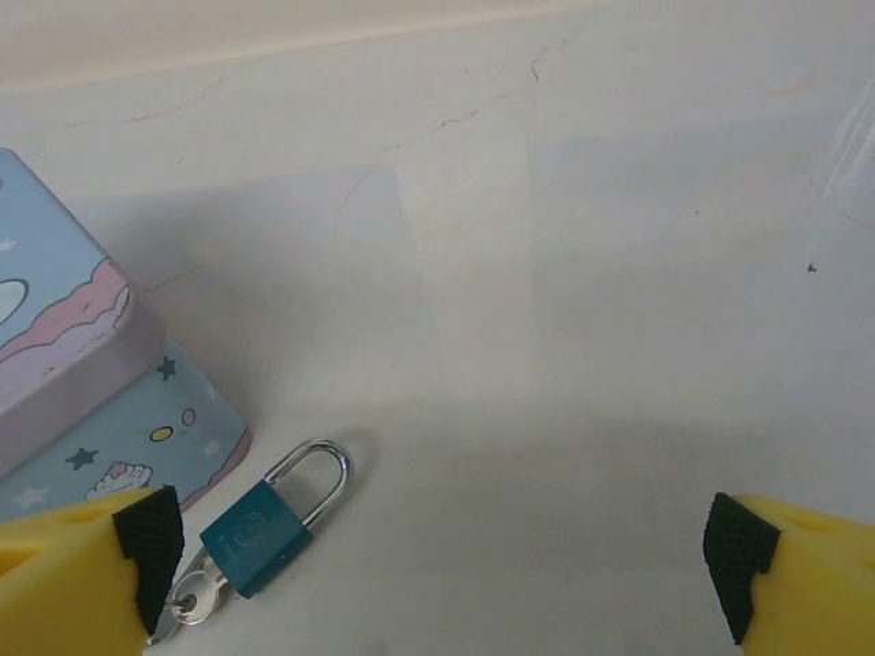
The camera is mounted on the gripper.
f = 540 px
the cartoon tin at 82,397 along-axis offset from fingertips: 0.037 meters
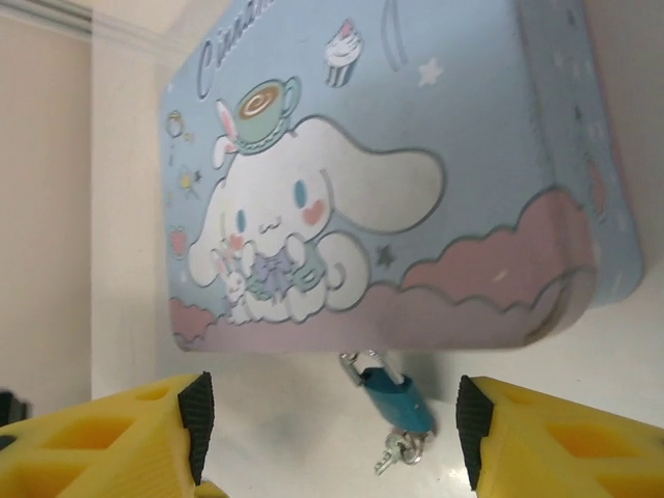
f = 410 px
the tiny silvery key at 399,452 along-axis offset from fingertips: 0.055 meters
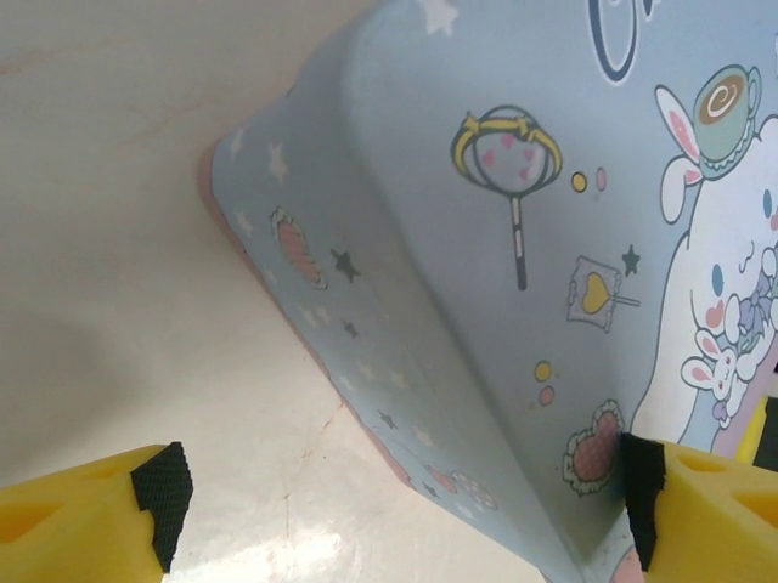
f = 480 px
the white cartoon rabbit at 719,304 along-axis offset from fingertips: 0.033 meters
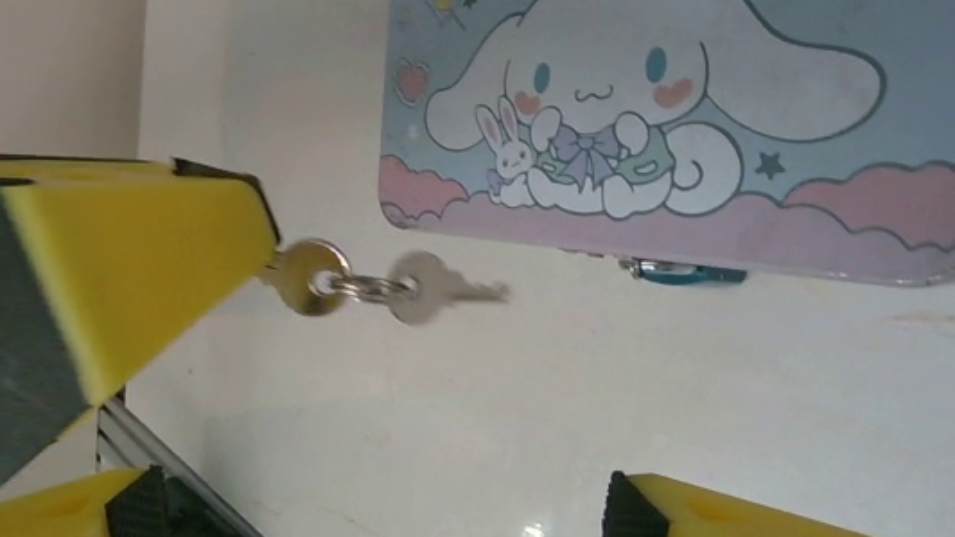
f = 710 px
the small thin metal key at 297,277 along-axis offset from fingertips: 0.043 meters
